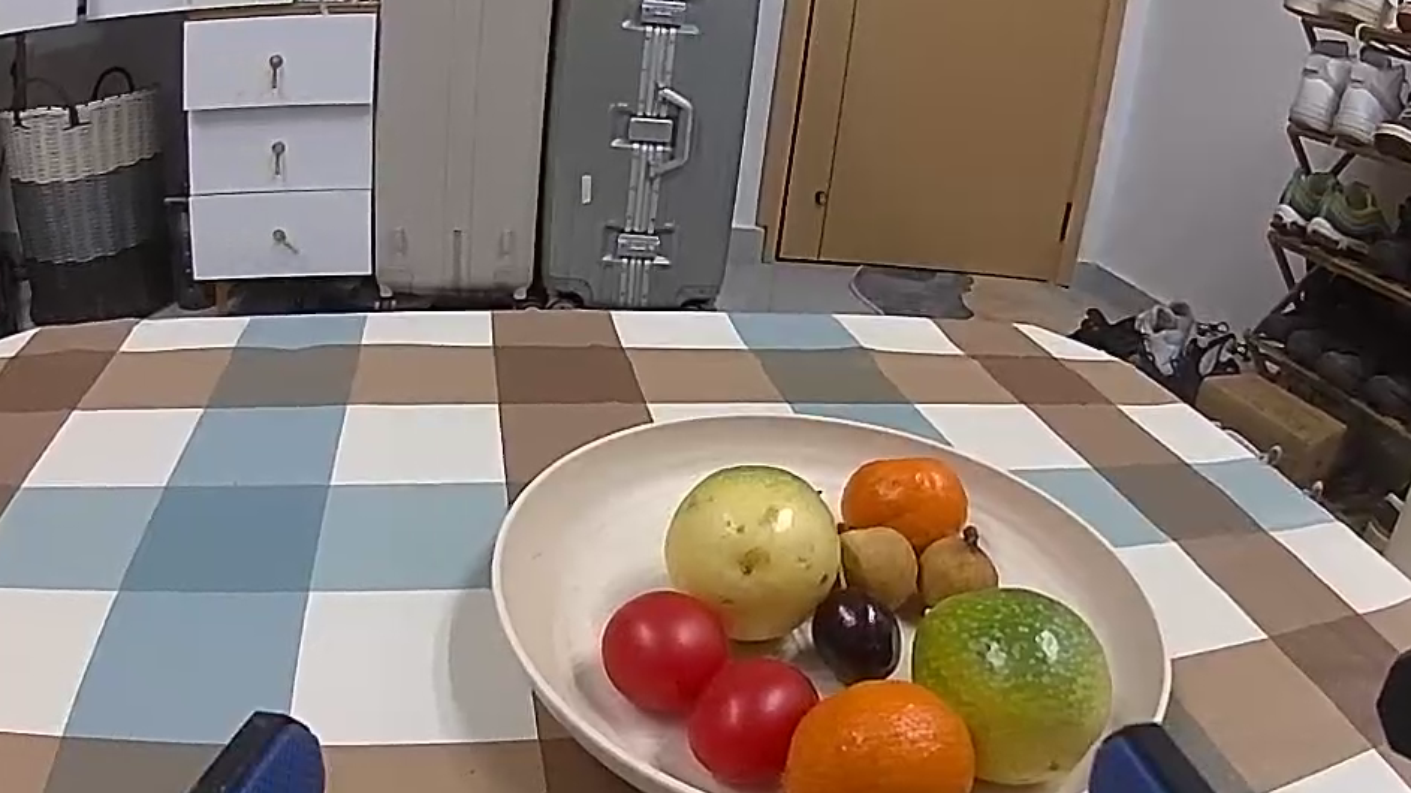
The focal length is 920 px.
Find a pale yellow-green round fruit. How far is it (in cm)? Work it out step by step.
Pixel: (753, 552)
Endpoints: (690, 488), (816, 605)
Size in the image = √((816 - 690)² + (605 - 488)²) = 172 px
Actual size ≈ 4.6 cm
Distance = focal length × actual size / size in the image = 920 × 4.6 / 172 = 24.6 cm
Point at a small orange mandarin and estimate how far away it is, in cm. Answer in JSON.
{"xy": [906, 500], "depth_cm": 28.9}
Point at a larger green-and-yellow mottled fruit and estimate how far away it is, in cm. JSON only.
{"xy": [1010, 665], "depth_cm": 19.9}
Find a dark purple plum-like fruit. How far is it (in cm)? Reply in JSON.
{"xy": [858, 635], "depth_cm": 24.2}
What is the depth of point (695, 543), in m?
0.242
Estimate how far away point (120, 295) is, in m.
1.465
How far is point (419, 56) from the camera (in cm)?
138.8
